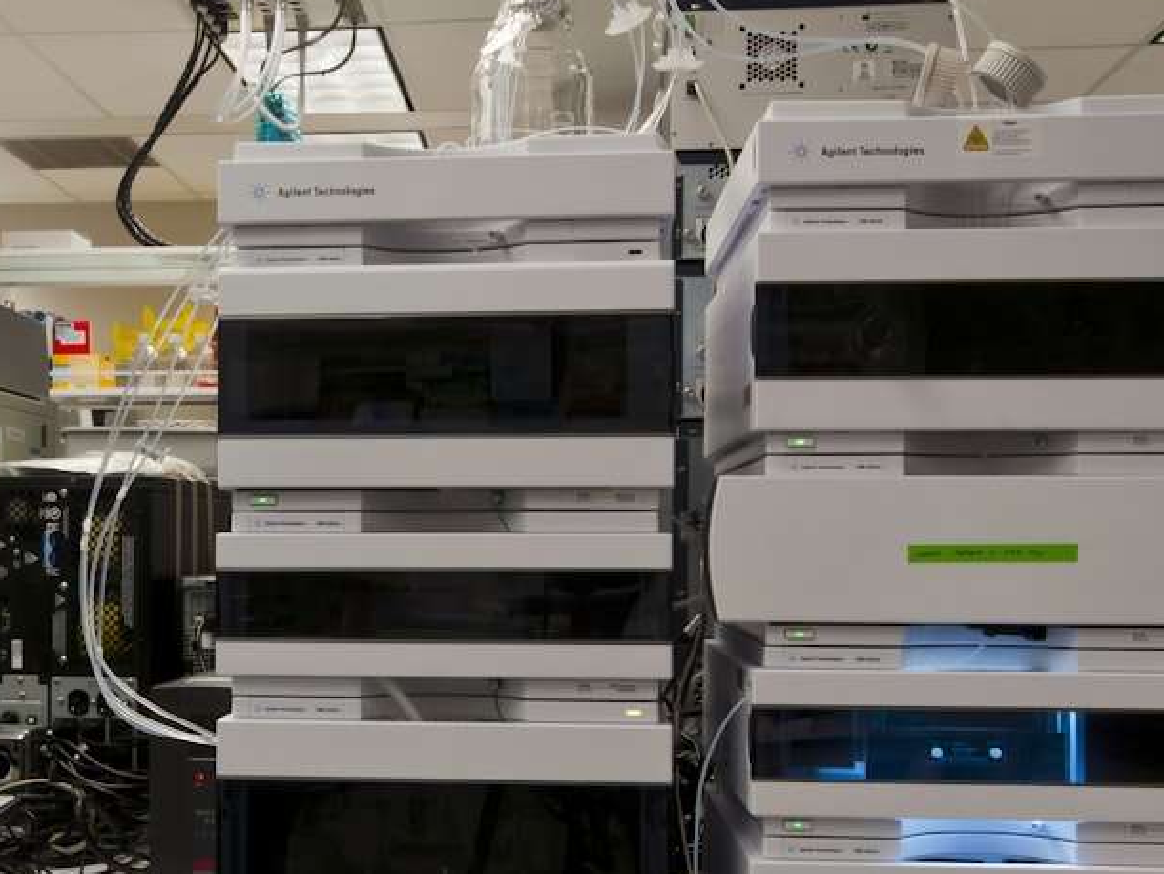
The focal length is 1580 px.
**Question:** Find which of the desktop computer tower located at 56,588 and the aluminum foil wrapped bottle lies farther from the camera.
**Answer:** desktop computer tower

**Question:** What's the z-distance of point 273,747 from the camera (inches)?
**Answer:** 43.8

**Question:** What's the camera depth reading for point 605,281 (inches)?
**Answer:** 42.8

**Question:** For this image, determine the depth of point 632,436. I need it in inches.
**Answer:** 42.8

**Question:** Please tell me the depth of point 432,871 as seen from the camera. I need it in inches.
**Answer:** 43.5

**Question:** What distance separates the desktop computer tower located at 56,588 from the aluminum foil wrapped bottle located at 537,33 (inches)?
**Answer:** 27.1

